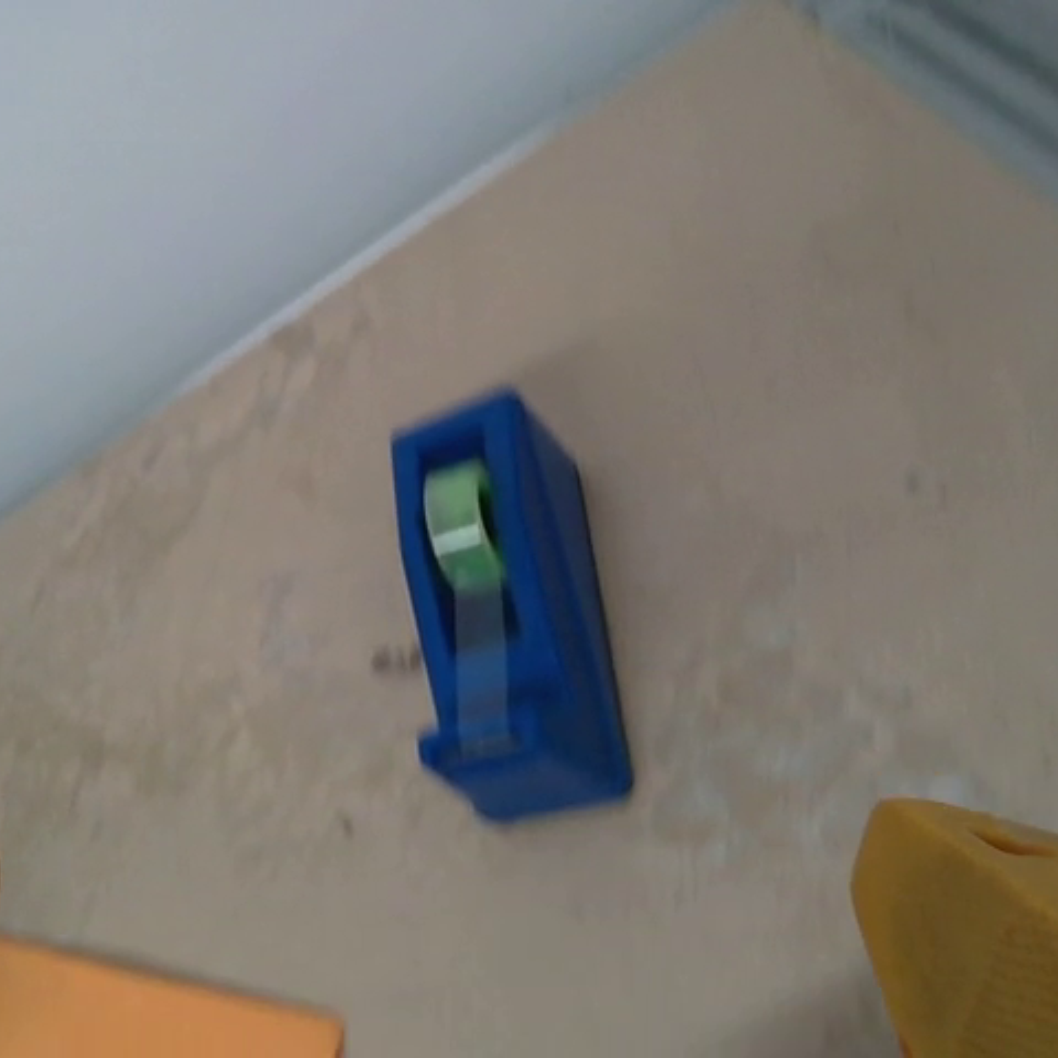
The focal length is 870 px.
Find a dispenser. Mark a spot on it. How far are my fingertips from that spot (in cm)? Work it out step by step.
Where the fingertips would meet: pixel (424, 836), depth ≈ 9.4 cm
Dispenser: pixel (512, 607), depth ≈ 31.2 cm
Forward = object depth − fingertip depth = 31.2 − 9.4 = 21.8 cm
Right of the fingertips ≈ 3.3 cm
Down from the fingertips ≈ -0.4 cm
Total distance = √(forward² + right² + down²) = √(21.8² + 3.3² + (-0.4)²) = 22.1 cm
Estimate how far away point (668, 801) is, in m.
0.307
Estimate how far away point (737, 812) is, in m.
0.294
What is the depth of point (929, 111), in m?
0.380
